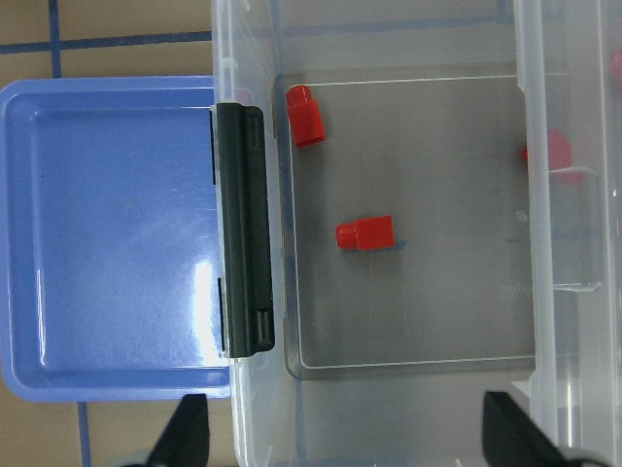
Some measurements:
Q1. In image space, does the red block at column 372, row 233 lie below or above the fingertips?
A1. above

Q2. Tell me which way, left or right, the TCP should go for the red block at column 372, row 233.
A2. right

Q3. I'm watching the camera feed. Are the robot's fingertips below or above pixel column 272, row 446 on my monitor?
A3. above

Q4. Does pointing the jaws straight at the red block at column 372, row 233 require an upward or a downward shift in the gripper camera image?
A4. up

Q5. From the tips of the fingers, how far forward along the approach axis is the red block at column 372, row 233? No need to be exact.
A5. 30cm

